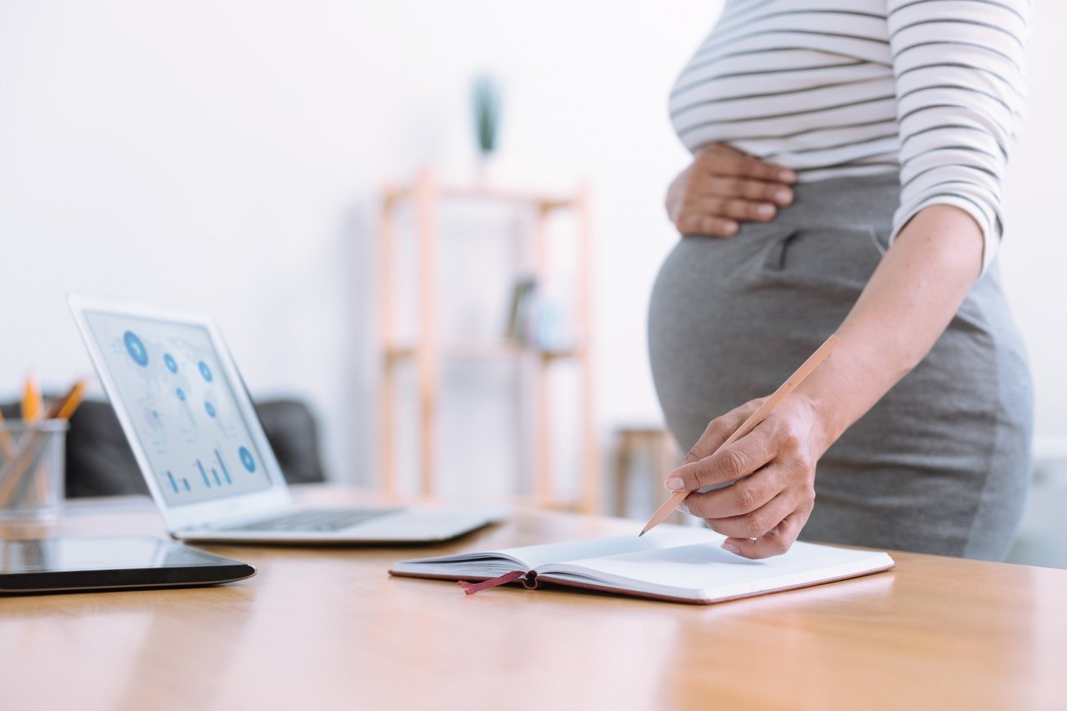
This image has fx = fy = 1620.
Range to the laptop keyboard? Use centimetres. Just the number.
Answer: 113.9
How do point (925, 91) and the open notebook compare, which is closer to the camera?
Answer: open notebook
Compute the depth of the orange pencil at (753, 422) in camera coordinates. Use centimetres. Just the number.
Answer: 90.0
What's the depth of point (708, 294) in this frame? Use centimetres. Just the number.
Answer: 120.2
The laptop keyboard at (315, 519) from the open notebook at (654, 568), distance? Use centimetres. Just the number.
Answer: 34.5
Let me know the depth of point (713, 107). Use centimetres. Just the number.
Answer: 123.3
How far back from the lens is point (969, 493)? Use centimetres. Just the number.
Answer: 114.1
